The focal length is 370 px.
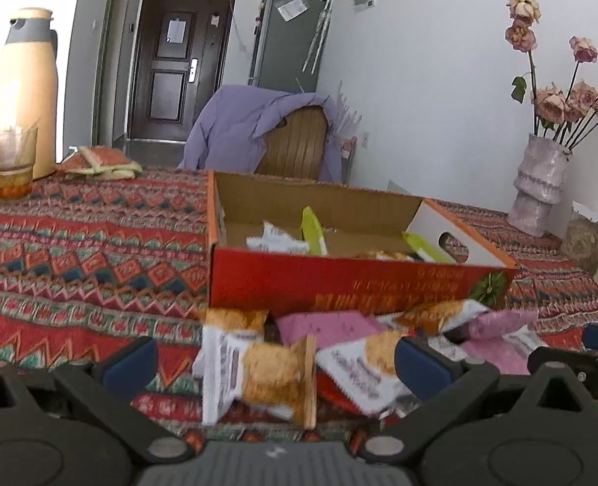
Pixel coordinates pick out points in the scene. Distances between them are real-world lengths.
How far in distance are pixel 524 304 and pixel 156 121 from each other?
4.75m

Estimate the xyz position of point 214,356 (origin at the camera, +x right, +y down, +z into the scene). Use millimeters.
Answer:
(-56, 75, 235)

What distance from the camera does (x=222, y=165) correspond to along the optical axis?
125.9cm

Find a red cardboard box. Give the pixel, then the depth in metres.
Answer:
[355, 287], 0.319 metres

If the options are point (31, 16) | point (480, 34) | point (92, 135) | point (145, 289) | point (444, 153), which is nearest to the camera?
point (145, 289)

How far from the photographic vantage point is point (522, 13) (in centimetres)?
57.5

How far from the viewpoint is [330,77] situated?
8.908 ft

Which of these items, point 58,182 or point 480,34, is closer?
point 58,182

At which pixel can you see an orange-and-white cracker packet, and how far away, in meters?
(266,372), 0.216 meters

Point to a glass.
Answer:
(12, 159)

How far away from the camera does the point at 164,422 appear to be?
19.9 centimetres

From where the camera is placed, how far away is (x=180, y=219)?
48.3 centimetres

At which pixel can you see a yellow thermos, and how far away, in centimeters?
(25,92), 46.0 centimeters

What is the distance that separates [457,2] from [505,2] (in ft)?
1.01

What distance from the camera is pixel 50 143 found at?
1.782 feet

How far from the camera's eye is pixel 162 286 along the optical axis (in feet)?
1.10

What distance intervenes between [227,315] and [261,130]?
3.543 ft

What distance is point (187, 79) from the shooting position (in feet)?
13.98

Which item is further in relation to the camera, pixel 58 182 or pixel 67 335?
pixel 58 182

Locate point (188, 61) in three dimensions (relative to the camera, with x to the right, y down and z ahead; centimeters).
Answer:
(-137.7, -232.1, 417.2)

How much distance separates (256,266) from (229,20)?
4.81 meters
